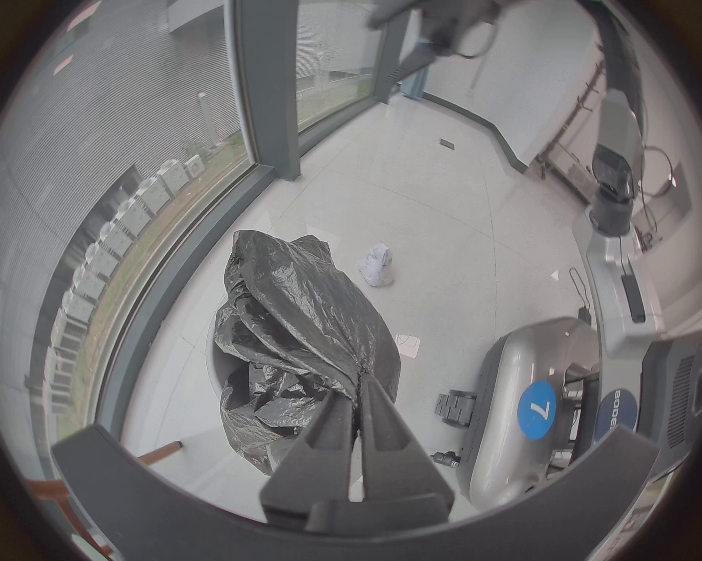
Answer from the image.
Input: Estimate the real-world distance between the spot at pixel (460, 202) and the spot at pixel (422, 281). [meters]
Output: 0.514
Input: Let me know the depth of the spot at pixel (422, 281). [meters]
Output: 0.563
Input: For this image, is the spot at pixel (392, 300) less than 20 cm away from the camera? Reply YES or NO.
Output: NO.
